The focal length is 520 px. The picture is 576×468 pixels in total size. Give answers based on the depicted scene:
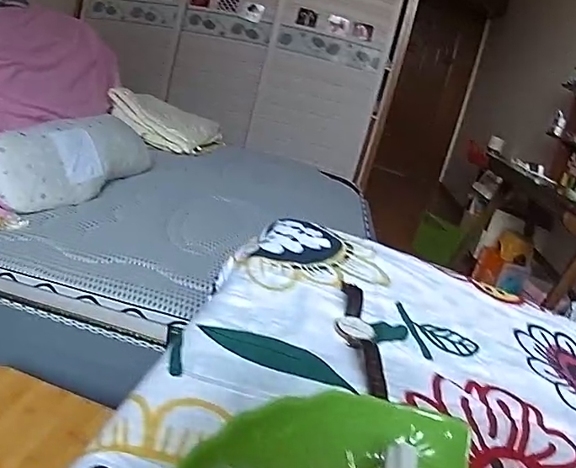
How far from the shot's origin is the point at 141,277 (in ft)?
3.56

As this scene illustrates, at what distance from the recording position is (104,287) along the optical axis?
1.01 metres

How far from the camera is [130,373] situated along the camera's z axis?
38.51 inches

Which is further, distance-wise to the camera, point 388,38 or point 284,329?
point 388,38

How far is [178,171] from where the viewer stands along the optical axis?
1.90 meters

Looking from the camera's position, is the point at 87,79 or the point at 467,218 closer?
the point at 87,79

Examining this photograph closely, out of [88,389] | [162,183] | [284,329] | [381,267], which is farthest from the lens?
[162,183]

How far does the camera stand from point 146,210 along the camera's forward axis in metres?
1.45

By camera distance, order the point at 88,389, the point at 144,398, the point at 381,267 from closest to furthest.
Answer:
the point at 144,398
the point at 381,267
the point at 88,389

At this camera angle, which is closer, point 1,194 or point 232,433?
point 232,433

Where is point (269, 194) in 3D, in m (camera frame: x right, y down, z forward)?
(-0.067, -0.143, 1.901)

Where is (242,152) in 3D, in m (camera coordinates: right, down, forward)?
(-0.208, -0.385, 2.433)

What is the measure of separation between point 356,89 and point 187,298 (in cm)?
279.1

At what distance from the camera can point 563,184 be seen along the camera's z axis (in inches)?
97.60

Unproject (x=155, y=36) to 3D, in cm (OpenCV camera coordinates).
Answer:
(-89.6, -146.2, 349.6)

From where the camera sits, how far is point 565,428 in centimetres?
35.0

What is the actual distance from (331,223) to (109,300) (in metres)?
0.99

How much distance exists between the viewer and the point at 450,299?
51.5 centimetres

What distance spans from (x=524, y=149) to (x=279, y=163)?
6.613 ft

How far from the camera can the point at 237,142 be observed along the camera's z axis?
366.4cm

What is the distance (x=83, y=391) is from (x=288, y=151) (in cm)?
283.1

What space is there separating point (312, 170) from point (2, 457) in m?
2.02

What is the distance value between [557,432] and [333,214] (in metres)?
1.60
